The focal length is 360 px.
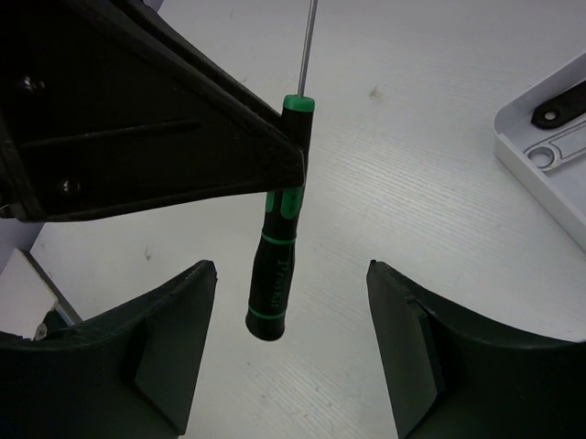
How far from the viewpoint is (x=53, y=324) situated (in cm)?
54.0

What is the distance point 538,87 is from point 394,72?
0.143 m

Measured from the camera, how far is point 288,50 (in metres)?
0.463

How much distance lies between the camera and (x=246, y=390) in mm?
368

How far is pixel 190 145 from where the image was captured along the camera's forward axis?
108 mm

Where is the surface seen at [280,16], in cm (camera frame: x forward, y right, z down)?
(48.7, -1.2, -27.4)

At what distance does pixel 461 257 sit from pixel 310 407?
192mm

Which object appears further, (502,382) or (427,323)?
(427,323)

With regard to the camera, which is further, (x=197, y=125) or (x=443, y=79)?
(x=443, y=79)

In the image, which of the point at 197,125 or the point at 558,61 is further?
the point at 558,61

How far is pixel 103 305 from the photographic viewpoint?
50.8 centimetres

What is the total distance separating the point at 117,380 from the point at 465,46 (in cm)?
40.3

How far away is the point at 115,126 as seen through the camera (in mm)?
103

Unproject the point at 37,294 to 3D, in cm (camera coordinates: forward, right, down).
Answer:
(59.2, -41.9, 12.6)

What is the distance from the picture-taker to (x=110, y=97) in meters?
0.100

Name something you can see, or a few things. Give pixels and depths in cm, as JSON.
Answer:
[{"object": "screwdriver", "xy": [277, 274], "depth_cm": 13.8}]

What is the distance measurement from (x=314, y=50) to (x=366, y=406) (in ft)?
1.293

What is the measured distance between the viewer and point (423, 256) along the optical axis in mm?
320
